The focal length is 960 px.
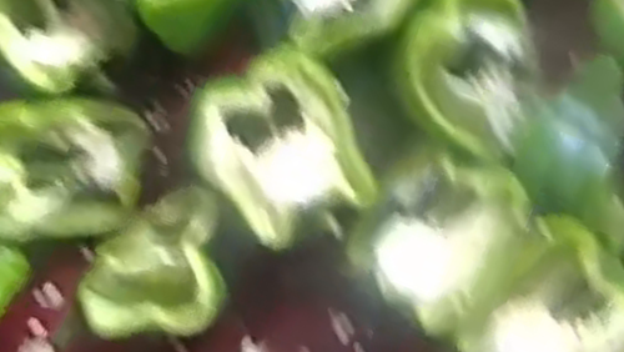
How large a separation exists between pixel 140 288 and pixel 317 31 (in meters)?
0.166

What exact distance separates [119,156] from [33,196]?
49 mm

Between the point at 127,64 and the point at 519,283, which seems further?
the point at 127,64

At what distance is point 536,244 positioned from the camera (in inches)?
18.22

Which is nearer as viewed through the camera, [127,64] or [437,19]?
[437,19]

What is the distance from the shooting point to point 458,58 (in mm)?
484

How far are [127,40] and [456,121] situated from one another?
0.179 metres

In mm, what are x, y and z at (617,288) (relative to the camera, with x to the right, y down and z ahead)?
(148, 55, 464)

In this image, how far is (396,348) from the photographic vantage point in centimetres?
50.9

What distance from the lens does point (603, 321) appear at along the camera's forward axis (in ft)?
1.529

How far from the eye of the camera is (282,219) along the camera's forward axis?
0.486 meters

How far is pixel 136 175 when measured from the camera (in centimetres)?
52.0

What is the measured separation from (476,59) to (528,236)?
0.098 metres

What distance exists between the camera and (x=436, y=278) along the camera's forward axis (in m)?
0.473

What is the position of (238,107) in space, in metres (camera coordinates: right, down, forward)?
(-0.038, -0.035, 0.495)

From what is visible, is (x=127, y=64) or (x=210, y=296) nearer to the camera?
(x=210, y=296)

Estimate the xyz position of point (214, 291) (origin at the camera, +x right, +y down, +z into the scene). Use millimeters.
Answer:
(-48, 56, 474)

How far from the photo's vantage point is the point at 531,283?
18.44 inches

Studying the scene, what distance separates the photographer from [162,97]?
21.25 inches

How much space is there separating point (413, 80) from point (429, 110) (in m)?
0.017
